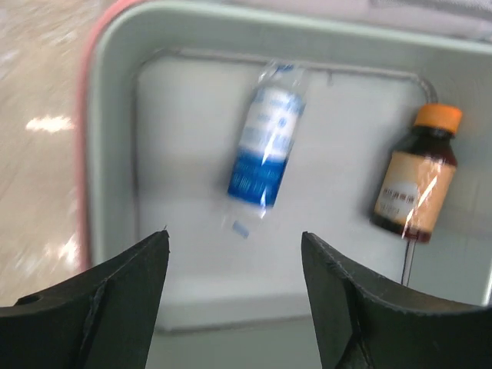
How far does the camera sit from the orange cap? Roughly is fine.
approx. 21 centimeters
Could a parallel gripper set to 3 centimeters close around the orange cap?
yes
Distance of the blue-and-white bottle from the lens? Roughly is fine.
approx. 19 centimeters
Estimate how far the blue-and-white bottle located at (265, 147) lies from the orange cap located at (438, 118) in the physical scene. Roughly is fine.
approx. 13 centimeters
